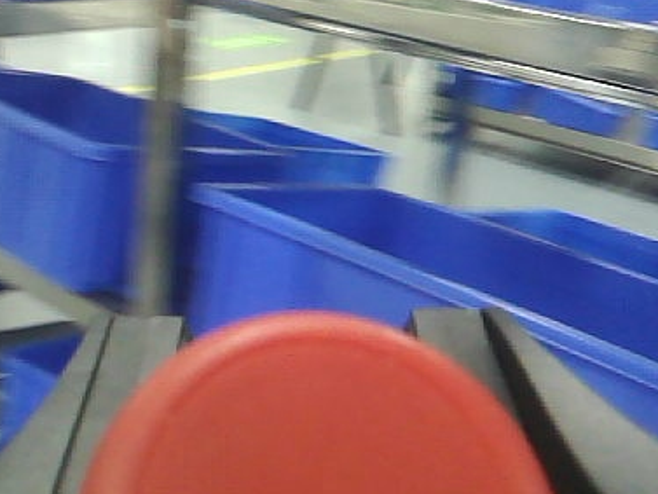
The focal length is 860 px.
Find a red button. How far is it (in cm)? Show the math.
Pixel: (316, 468)
Edge pixels: (96, 451), (531, 451)
Span in the image = 531 - 96 = 435 px
Physical span: about 3.7 cm
Depth = focal length * physical span / span in the image = 860 * 3.7 / 435 = 7.3 cm
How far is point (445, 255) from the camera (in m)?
1.046
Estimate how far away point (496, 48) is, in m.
0.651
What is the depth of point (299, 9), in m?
0.739
